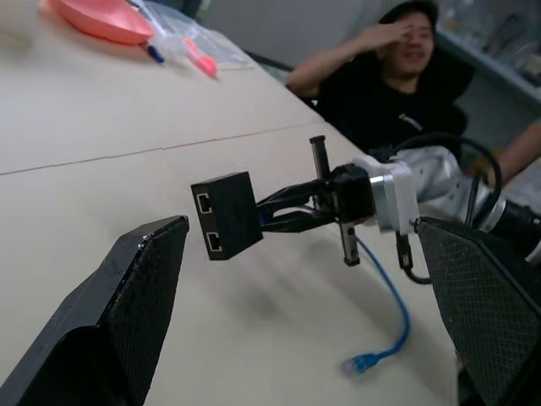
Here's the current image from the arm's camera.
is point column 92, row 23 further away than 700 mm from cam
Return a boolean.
false
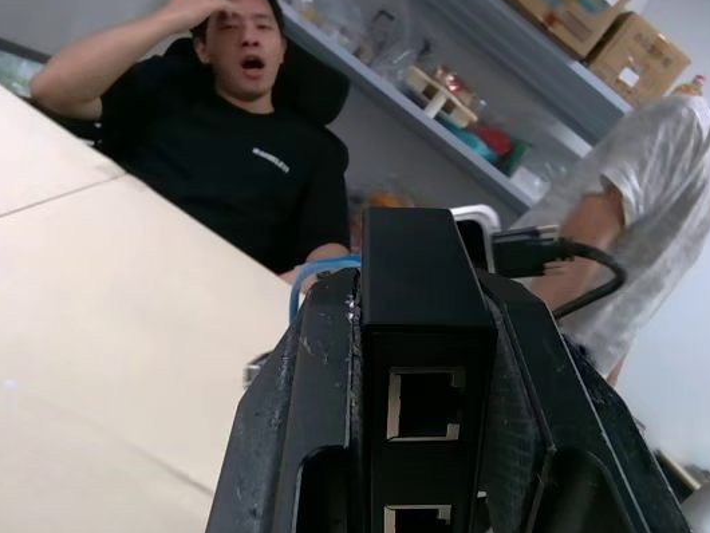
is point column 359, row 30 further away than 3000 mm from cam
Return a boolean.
false
